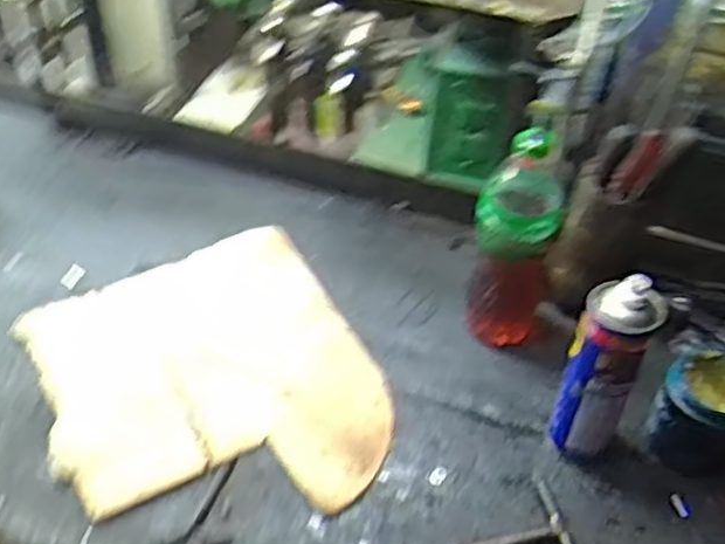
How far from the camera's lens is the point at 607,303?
0.734m

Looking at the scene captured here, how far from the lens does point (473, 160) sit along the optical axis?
3.985 ft

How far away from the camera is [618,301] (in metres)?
0.731

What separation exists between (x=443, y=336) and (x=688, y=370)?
0.268 metres

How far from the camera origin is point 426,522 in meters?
0.808

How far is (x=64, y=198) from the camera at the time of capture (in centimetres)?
109.7

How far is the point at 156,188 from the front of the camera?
110.3 centimetres

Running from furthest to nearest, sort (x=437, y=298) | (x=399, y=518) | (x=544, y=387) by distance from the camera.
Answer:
(x=437, y=298) → (x=544, y=387) → (x=399, y=518)

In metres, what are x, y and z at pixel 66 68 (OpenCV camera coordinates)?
(-0.387, -0.266, 1.100)

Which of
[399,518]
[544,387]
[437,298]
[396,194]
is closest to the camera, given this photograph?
[399,518]

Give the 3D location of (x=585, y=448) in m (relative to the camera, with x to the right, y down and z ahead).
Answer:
(0.225, 0.178, 0.846)

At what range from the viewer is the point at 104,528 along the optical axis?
0.802 meters

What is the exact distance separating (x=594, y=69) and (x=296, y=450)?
77.9cm

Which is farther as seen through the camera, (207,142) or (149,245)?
(207,142)

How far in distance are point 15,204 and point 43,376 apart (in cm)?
29.1

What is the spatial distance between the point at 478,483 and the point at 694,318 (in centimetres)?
33.4

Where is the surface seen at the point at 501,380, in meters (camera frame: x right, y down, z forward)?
(0.152, 0.120, 0.923)

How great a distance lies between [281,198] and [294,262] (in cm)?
12.3

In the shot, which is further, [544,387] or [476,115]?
[476,115]

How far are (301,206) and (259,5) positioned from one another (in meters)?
0.423

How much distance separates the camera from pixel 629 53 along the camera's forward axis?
136.5cm

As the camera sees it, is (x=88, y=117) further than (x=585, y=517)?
Yes

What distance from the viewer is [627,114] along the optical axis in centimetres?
137.1
